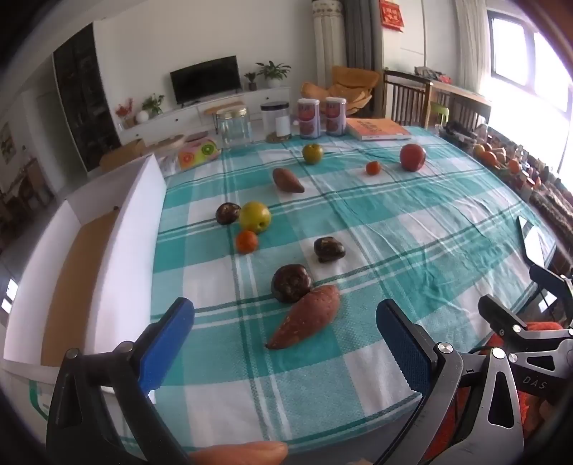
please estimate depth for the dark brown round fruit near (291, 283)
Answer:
246 mm
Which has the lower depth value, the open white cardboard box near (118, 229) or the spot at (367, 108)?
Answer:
the open white cardboard box near (118, 229)
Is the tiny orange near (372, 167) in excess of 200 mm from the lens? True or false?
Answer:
true
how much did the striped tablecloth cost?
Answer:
Can't tell the price of the tablecloth from a photo.
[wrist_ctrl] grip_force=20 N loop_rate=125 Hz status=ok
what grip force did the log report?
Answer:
20 N
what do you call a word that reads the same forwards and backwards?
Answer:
It's called a palindrome.
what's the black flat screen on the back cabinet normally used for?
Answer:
watching shows or video
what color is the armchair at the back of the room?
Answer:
tan brown
